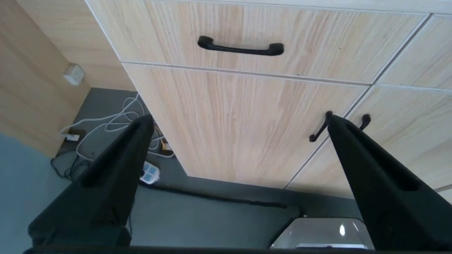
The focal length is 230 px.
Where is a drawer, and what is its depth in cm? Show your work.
Pixel: (341, 43)
Endpoints: (104, 31), (397, 48)
Span in the image = √((397 - 104)² + (48 - 31)²) = 293 px
True span ≈ 40.8 cm
Depth = focal length · true span / span in the image = 230 · 40.8 / 293 = 32.0 cm
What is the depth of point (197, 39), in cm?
33.6
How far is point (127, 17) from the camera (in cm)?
31.6
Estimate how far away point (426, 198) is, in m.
0.08
